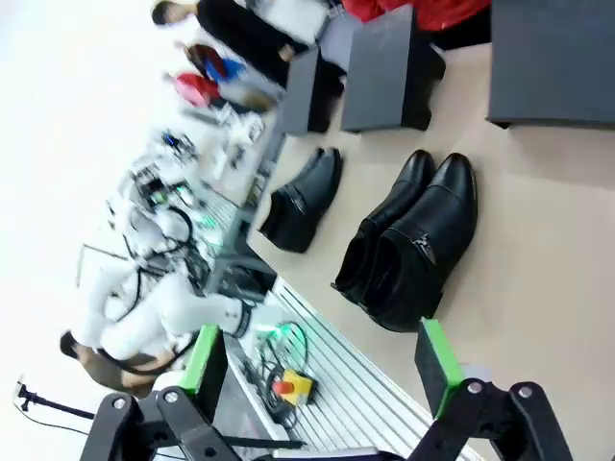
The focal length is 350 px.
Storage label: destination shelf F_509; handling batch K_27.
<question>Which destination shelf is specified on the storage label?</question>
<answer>F_509</answer>
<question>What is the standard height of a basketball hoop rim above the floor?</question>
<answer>10 feet (about 3.05 metres)</answer>
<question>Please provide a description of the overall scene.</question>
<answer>The scene appears to be a robotics workspace, seen at a tilted angle. Black footwear and dark boxes rest on a pale table, beside which are a white robotic arm and a number of cables. People are visible in the brightly lit background.</answer>
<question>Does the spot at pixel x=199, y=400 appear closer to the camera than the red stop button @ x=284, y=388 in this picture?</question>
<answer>Yep.</answer>
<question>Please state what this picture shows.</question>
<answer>The picture shows black ankle boots and dark boxes on a light tabletop, viewed from above a gripper, with a white robotic arm and several people in the background.</answer>
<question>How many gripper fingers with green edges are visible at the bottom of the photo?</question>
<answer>Two</answer>
